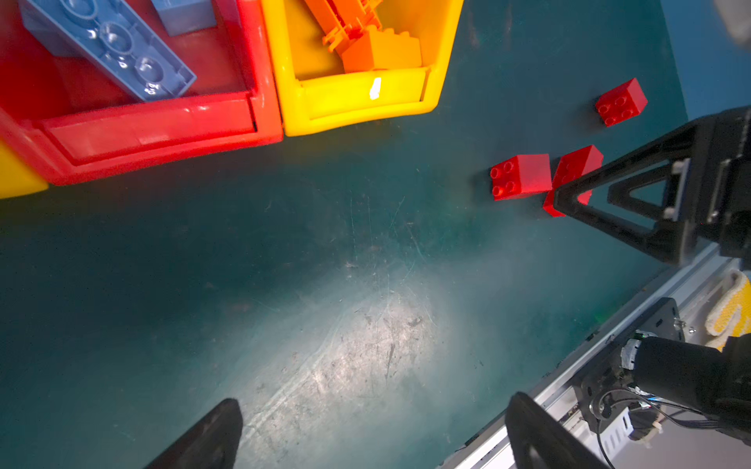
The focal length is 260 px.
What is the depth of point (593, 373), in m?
0.30
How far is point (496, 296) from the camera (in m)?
0.26
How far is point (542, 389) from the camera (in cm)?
28.2
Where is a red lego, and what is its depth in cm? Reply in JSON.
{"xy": [622, 103], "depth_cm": 29.0}
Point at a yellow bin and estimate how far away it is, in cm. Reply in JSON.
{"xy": [327, 98], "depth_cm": 16.0}
